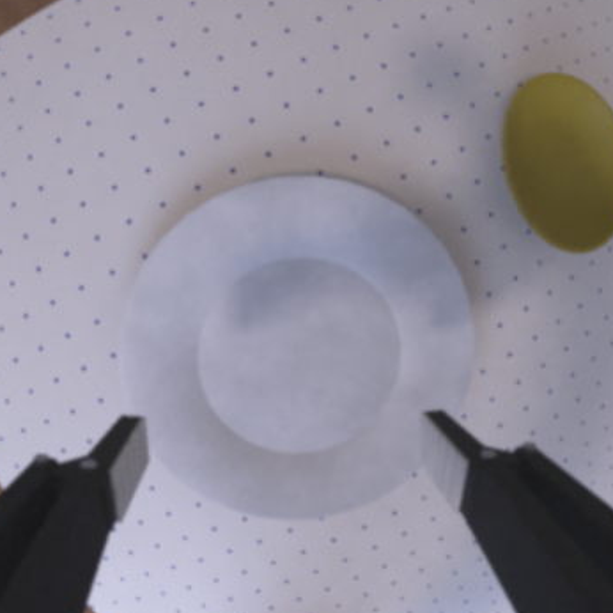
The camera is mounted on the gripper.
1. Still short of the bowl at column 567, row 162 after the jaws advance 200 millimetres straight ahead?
no
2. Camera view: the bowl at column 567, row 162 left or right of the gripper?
Confirmed: right.
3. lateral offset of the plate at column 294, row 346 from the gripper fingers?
That's 1.3 centimetres to the right.
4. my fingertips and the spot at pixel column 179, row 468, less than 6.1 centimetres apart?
no
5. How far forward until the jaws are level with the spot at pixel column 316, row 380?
That'd be 11.3 centimetres.
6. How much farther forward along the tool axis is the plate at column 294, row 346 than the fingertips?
The plate at column 294, row 346: 11.4 centimetres.
